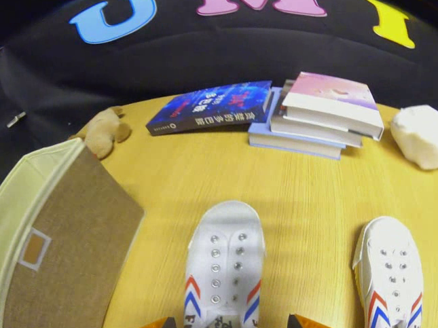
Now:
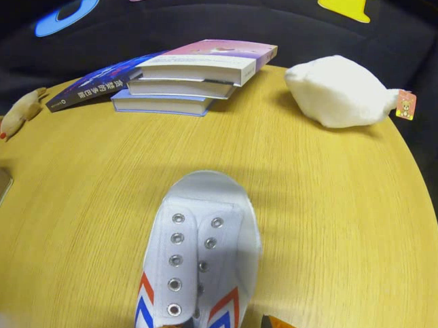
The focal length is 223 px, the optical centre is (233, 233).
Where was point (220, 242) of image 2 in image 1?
moved
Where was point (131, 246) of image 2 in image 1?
[334, 275]
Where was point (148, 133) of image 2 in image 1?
[301, 173]
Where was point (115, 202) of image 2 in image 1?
[305, 238]
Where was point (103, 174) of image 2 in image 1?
[278, 211]
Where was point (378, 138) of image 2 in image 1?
out of view
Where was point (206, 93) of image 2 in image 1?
[345, 140]
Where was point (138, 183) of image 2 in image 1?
[320, 221]
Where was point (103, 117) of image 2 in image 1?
[236, 149]
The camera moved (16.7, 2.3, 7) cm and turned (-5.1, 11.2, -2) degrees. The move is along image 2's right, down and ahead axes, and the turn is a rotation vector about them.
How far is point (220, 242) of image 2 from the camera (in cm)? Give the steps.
In image 1: it moved, so can't triangulate
Depth by eye ~ 15.9 cm
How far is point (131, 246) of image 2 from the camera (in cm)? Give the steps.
In image 1: (334, 275)
Lens distortion: too large to triangulate
Depth by eye ~ 19.8 cm
